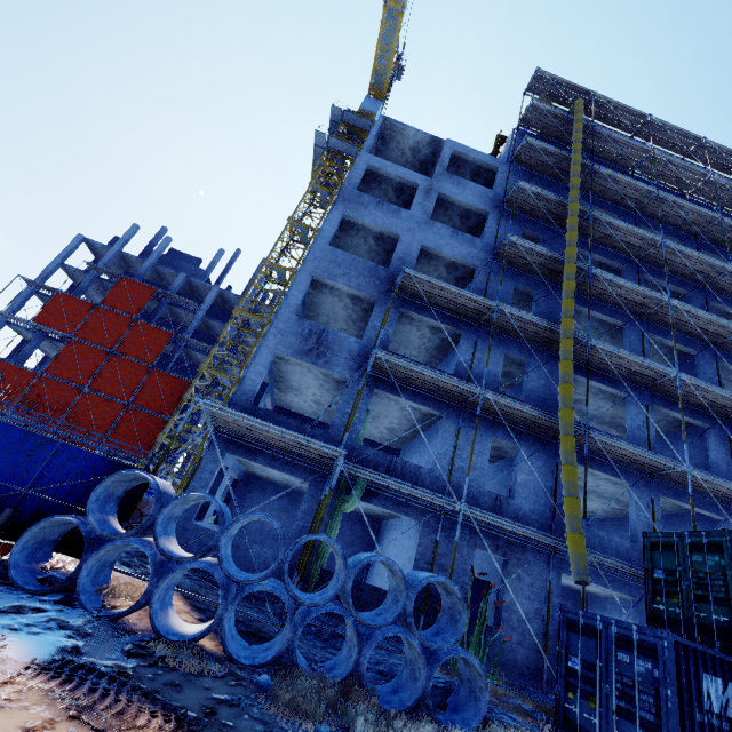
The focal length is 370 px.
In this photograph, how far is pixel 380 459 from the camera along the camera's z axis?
42.1 ft

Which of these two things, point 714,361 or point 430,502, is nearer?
point 430,502

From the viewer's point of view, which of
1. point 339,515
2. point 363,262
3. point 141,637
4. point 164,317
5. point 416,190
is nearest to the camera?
point 141,637

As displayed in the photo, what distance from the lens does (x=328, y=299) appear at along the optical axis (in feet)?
57.8

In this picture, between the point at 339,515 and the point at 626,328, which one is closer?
the point at 339,515

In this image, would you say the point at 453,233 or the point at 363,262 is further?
the point at 453,233

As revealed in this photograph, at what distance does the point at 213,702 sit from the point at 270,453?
25.6 feet

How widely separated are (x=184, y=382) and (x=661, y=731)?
3623 cm

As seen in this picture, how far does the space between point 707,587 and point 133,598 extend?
12.7m

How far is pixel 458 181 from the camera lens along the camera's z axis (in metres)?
20.1

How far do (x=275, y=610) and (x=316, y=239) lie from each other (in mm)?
14009

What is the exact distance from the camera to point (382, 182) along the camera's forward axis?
20.5 m

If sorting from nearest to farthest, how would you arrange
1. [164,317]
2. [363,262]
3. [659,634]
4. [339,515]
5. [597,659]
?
[659,634], [597,659], [339,515], [363,262], [164,317]

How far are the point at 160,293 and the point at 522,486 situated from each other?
3951 centimetres

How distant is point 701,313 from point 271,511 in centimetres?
2256

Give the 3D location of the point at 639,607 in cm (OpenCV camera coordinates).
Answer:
(933, 824, 1247)

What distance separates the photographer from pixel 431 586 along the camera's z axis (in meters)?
11.5

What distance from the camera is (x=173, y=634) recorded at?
6.21 metres

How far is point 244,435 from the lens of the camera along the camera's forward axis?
11.6 meters

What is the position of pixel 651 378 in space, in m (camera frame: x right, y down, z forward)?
(12.27, 0.52, 15.74)

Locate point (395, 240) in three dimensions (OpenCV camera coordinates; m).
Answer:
(1.48, -6.34, 18.53)

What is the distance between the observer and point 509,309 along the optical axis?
14.7 meters

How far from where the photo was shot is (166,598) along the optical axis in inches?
265
